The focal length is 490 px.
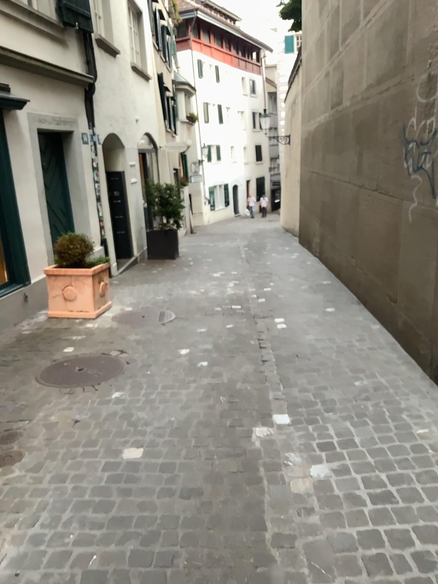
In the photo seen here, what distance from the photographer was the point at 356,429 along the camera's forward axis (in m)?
2.83

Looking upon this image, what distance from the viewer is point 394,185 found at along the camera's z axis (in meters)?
4.20

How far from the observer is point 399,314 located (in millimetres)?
3963

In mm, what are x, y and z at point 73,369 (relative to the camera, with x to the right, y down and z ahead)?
(-1176, 635, 3928)

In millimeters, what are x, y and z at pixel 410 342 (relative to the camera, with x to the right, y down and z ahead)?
(1467, 399, 3775)

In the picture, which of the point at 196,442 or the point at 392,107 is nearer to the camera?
the point at 196,442

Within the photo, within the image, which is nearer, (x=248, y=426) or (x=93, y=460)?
(x=93, y=460)

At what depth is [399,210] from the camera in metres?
4.00

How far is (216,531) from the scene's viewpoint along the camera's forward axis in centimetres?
208

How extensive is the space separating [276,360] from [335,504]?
1.79m

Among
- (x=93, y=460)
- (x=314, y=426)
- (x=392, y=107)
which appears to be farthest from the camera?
(x=392, y=107)

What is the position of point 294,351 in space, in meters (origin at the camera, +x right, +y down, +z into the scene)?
(0.63, 0.52, 4.15)

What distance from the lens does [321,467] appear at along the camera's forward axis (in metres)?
2.49

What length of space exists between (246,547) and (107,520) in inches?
24.7

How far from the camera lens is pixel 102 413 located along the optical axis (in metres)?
3.16

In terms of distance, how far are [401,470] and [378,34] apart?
3941mm

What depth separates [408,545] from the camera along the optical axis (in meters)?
1.96

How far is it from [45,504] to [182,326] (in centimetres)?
279

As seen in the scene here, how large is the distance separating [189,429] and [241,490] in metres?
0.66

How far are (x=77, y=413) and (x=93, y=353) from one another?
1161mm

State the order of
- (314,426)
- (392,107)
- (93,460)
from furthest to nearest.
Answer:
1. (392,107)
2. (314,426)
3. (93,460)

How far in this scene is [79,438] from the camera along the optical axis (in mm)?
2855
